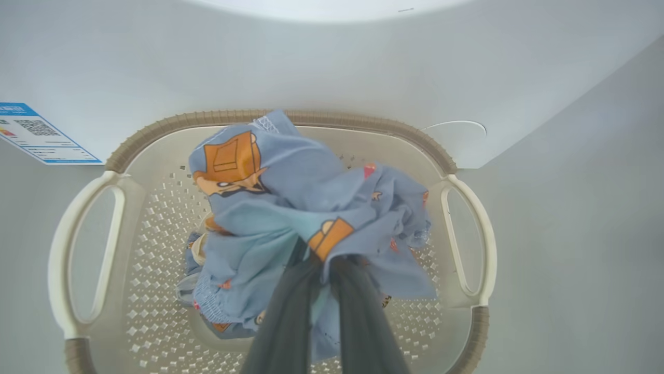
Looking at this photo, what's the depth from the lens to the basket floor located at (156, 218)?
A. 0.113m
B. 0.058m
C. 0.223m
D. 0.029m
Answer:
C
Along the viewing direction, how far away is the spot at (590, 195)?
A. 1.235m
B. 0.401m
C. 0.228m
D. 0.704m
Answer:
B
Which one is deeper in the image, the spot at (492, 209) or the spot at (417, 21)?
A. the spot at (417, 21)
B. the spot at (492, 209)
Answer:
B
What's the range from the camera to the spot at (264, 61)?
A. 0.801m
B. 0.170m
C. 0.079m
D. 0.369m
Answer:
B
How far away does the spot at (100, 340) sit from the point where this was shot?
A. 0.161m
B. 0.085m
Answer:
A
